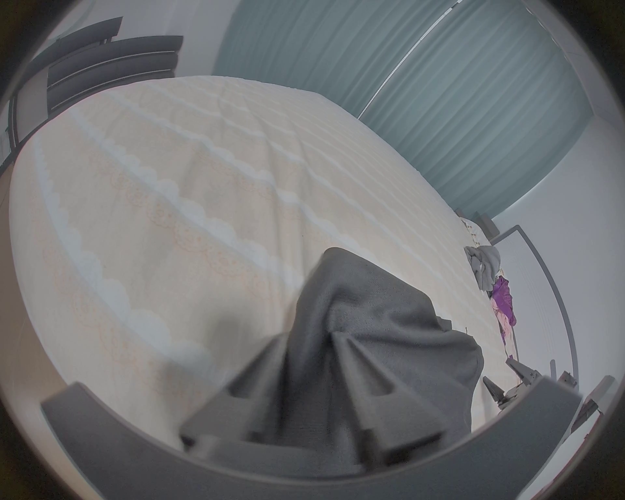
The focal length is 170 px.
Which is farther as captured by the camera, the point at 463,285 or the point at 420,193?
the point at 420,193

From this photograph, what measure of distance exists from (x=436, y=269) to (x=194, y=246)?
1.192 ft

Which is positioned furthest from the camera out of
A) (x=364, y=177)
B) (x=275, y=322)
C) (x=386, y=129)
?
(x=386, y=129)

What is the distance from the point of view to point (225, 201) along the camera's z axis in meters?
0.12

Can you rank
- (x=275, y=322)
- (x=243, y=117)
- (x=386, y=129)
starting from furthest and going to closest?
(x=386, y=129)
(x=243, y=117)
(x=275, y=322)

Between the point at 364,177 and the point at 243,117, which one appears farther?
the point at 364,177

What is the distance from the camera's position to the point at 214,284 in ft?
0.30

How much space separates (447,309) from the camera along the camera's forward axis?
8.93 inches

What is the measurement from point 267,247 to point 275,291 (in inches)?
1.32

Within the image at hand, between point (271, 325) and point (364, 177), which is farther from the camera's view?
point (364, 177)

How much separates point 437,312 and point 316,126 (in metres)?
0.45

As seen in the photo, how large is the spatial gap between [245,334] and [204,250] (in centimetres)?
5.9

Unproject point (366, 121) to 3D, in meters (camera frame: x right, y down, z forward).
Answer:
(0.453, -1.080, 1.165)

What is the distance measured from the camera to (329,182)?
0.22 meters

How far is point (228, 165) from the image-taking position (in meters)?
0.14

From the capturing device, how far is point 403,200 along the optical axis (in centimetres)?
37.1

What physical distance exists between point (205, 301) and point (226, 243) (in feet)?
0.14

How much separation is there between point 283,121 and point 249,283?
0.31 m

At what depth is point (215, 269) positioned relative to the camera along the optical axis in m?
0.10

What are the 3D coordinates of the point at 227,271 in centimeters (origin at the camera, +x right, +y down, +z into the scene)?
(-5.4, 1.4, 10.1)

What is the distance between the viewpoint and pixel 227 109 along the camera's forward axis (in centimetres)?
20.4

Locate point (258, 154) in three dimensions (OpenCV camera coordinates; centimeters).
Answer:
(-6.1, -11.1, 17.5)

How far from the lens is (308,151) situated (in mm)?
242
